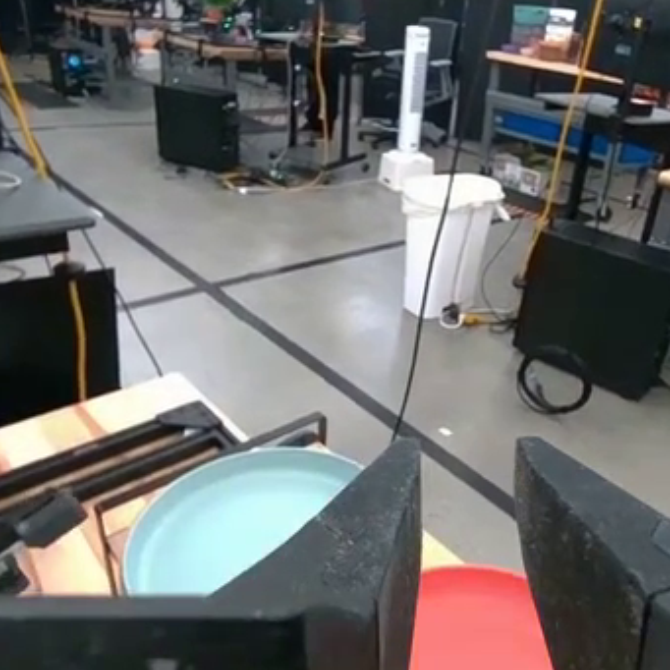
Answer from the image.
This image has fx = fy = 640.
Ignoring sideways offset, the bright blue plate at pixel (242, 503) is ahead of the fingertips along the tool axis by 13 inches.
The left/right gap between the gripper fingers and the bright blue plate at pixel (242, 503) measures 6 inches left.
